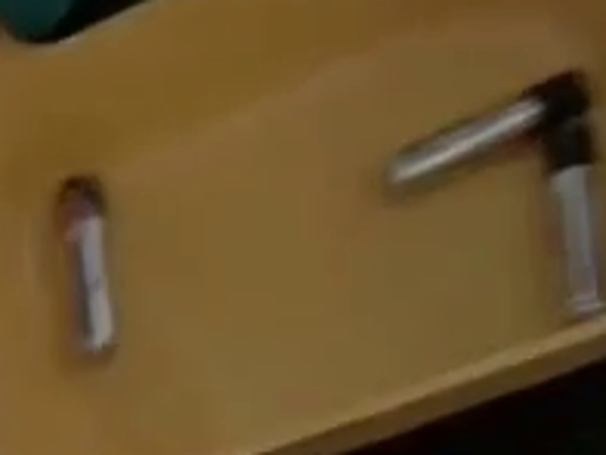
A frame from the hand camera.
1. please estimate depth for the point at (564, 168)
(in meters) Return JSON.
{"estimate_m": 0.231}
2. please estimate depth for the point at (295, 215)
(in meters) Return JSON.
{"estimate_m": 0.237}
3. the depth at the point at (137, 119)? (in meters) Return JSON.
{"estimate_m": 0.237}
